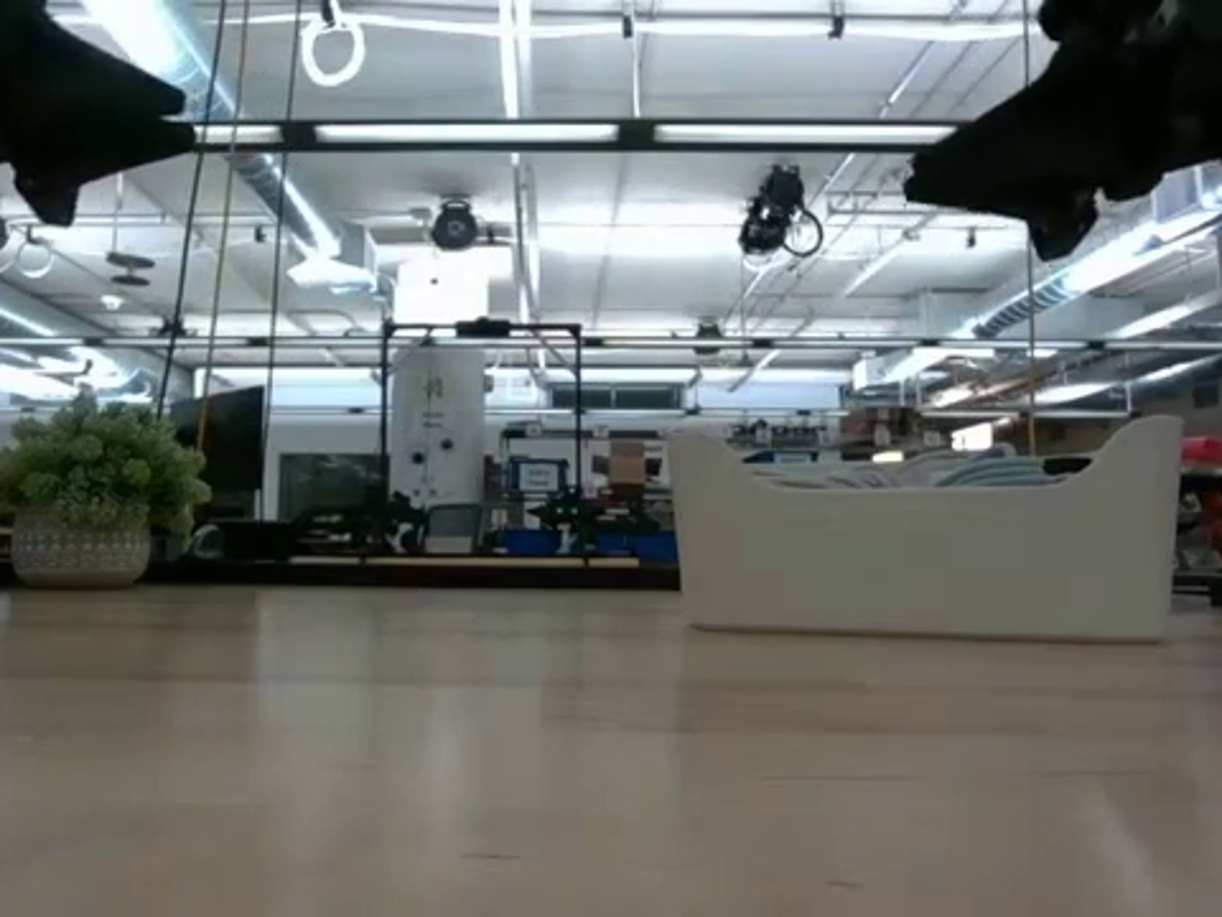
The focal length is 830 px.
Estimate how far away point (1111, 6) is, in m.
0.366
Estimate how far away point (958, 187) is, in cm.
39.8
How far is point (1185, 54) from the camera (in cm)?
28.7
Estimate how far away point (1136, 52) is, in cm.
32.5
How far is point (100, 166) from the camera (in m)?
0.425
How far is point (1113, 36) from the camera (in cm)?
37.5
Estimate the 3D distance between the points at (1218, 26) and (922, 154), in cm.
11.2
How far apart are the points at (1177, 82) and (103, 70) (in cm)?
43.8
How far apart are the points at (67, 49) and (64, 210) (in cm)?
10.8
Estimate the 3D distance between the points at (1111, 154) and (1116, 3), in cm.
8.1
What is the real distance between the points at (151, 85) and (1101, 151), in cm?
41.8
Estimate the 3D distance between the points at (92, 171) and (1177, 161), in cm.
51.1
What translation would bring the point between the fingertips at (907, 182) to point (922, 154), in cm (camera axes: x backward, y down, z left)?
1.5, -0.8, 0.0
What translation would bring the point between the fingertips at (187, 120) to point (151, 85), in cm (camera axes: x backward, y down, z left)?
2.4, -0.7, 0.6
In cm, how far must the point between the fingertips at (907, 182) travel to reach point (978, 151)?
3.4
